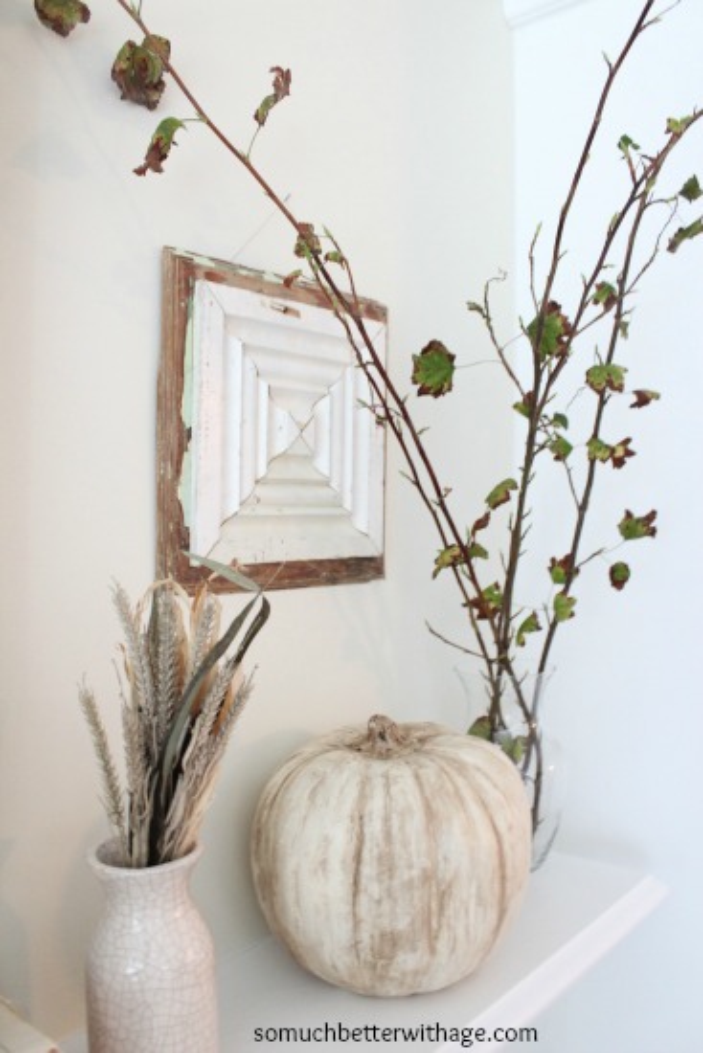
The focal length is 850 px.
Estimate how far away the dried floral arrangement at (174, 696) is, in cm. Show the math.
Edges: (220, 564), (122, 866)
Actual size ≈ 21.7 cm
Apparent size = √((220 - 122)² + (866 - 564)²) = 318 px
Depth = focal length · actual size / apparent size = 850 · 21.7 / 318 = 58.0 cm
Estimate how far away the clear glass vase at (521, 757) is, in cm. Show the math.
Edges: (498, 692), (536, 870)
Actual size ≈ 21.4 cm
Apparent size = √((536 - 498)² + (870 - 692)²) = 182 px
Depth = focal length · actual size / apparent size = 850 · 21.4 / 182 = 99.9 cm
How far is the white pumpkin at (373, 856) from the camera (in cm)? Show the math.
Edges: (250, 856), (531, 856)
Actual size ≈ 23.4 cm
Apparent size = 531 - 250 = 281 px
Depth = focal length · actual size / apparent size = 850 · 23.4 / 281 = 70.8 cm
